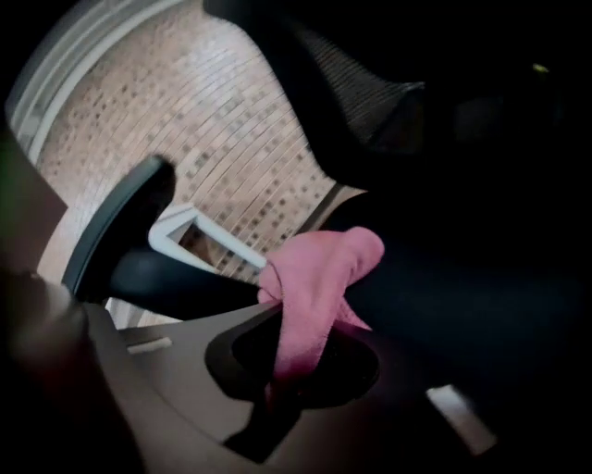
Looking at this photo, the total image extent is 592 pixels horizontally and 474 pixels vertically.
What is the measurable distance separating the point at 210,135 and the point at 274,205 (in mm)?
584

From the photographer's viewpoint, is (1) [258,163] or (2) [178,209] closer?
(2) [178,209]

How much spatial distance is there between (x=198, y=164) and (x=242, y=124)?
352 mm

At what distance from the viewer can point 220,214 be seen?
778mm

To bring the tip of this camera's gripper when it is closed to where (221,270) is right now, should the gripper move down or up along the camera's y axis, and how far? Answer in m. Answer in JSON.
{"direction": "down", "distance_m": 0.195}

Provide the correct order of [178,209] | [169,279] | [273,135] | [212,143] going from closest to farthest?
1. [169,279]
2. [178,209]
3. [212,143]
4. [273,135]

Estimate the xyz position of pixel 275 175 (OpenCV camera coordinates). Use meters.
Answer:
(-0.143, -0.382, 0.861)

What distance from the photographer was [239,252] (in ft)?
2.735

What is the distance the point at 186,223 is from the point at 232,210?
0.321 meters

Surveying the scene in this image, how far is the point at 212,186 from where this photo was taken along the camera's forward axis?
71.4cm

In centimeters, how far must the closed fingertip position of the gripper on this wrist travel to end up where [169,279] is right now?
10.7

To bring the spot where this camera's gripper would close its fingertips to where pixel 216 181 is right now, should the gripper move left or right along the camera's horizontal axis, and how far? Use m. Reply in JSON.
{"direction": "left", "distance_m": 0.459}

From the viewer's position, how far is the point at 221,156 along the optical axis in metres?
0.688

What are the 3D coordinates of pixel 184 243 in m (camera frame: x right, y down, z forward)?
(-0.682, 0.053, 0.711)

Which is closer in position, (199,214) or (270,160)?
(199,214)

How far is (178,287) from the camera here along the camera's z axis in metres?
0.098

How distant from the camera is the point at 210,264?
0.817 metres

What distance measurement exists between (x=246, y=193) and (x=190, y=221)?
1.207 ft

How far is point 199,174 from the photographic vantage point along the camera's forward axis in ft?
2.170

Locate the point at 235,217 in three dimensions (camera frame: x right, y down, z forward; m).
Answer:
(-0.385, -0.107, 0.824)

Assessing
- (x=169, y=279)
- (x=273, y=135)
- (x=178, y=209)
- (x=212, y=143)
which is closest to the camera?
(x=169, y=279)

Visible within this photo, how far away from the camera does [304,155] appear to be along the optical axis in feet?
2.973

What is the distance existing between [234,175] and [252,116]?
391mm

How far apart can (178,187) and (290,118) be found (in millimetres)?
828

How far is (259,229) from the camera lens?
0.916 meters

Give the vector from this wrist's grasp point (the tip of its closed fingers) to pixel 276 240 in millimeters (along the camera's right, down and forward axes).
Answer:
(-144, -10, 885)
